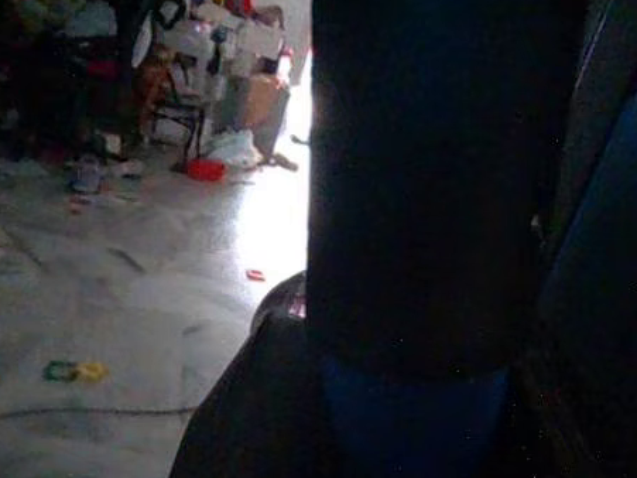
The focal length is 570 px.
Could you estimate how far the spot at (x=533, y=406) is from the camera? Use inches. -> Maybe 2.6 in.
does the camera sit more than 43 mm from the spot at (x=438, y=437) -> yes
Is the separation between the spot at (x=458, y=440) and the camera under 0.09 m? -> yes
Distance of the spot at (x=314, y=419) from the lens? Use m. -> Around 0.064 m.
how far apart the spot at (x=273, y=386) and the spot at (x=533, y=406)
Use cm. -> That's roughly 3.1 cm.
